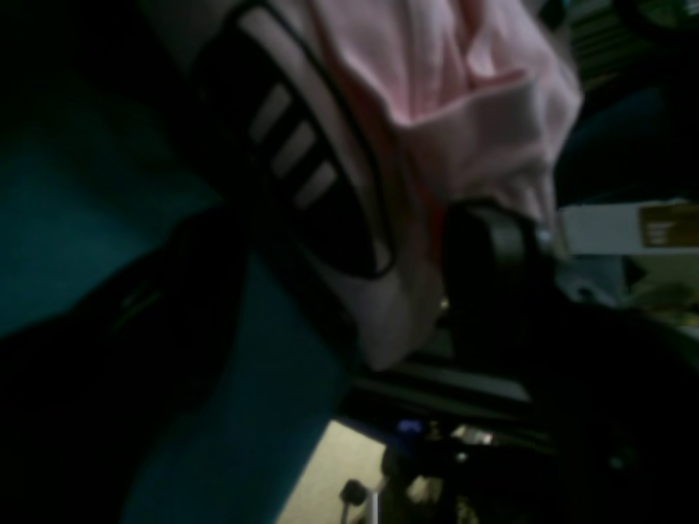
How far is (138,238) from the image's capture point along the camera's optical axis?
0.268 feet

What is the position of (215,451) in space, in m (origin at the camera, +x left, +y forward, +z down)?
(0.035, 0.104, 0.050)

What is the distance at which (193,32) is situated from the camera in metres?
0.087

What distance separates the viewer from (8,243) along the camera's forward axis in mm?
70

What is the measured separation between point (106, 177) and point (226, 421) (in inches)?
2.60

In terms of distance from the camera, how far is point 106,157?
0.079 meters

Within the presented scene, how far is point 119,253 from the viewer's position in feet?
0.259

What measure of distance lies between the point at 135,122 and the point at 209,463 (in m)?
0.084

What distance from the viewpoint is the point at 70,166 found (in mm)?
75

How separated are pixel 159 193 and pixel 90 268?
0.82 inches

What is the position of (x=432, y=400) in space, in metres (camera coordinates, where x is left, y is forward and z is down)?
(-0.055, 0.259, 0.092)

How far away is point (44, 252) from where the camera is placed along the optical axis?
0.241 ft

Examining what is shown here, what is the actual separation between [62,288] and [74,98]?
0.036 m

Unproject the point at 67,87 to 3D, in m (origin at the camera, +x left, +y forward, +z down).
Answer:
(0.052, 0.074, -0.032)

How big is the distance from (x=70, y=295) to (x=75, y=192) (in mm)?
20

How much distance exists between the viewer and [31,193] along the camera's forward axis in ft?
0.235

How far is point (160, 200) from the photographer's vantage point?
3.41 inches
